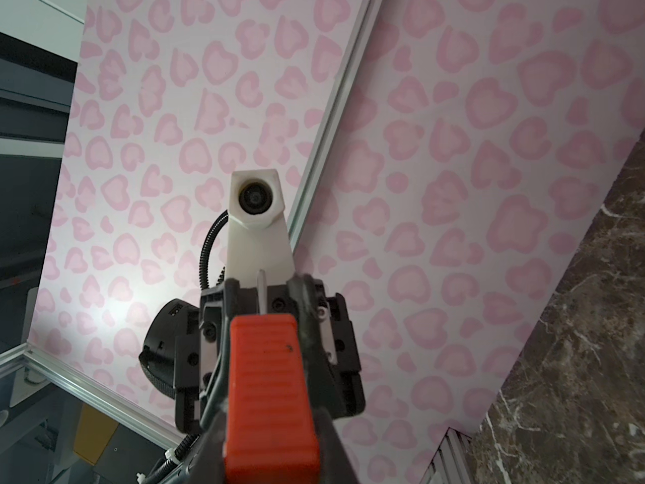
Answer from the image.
Q1. Depth estimate for the point at (531, 369), please.
A. 0.93 metres
B. 0.52 metres
A1. B. 0.52 metres

Q2. Depth estimate for the point at (211, 163), please.
A. 0.64 metres
B. 1.02 metres
A2. A. 0.64 metres

Q3. I want to know how far the point at (562, 248) is from the point at (444, 119).
A. 0.06 metres
B. 0.13 metres
C. 0.26 metres
D. 0.53 metres
A3. C. 0.26 metres

Q4. Say the depth of the point at (127, 195).
A. 0.39 metres
B. 0.67 metres
A4. B. 0.67 metres

Q5. Seen from the camera, which is farther off, the point at (562, 248) or the point at (111, 392)?
A. the point at (111, 392)
B. the point at (562, 248)
A5. A. the point at (111, 392)

Q6. Camera-to-point at (618, 457) range?
A. 0.79 metres
B. 0.36 metres
A6. B. 0.36 metres

Q7. What depth does the camera see the point at (444, 119) at?
A. 1.04 metres
B. 0.19 metres
C. 0.33 metres
D. 0.59 metres
A7. D. 0.59 metres

Q8. Calculate the distance from the point at (127, 195) to the point at (111, 392).
A. 1.15 metres
B. 0.71 metres
C. 1.87 metres
D. 0.44 metres
A8. D. 0.44 metres

